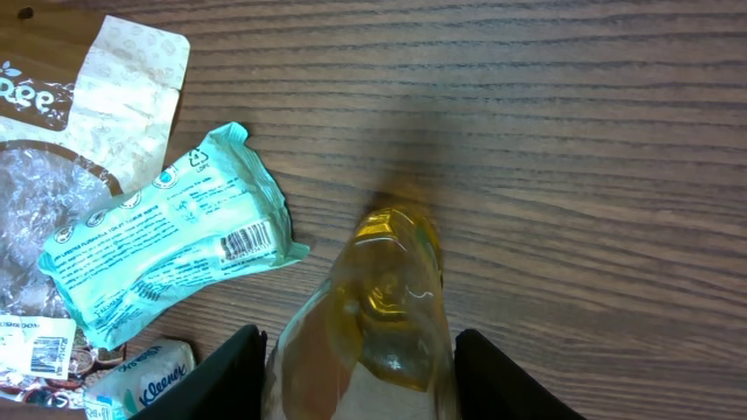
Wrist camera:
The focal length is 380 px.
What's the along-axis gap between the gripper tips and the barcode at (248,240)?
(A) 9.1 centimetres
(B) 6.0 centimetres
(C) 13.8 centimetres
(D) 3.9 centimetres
A
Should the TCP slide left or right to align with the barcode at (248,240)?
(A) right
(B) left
B
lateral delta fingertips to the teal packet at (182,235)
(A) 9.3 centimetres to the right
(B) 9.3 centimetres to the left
B
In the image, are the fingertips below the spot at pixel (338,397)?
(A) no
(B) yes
A
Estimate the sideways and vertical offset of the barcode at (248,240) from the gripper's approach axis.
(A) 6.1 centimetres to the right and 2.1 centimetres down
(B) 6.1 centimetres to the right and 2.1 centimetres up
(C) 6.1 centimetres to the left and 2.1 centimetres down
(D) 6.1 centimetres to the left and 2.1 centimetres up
C
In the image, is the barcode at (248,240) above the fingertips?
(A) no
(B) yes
B
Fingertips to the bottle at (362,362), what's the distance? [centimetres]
1.3 centimetres.
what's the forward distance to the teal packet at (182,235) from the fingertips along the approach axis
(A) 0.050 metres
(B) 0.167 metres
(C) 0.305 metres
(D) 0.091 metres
D
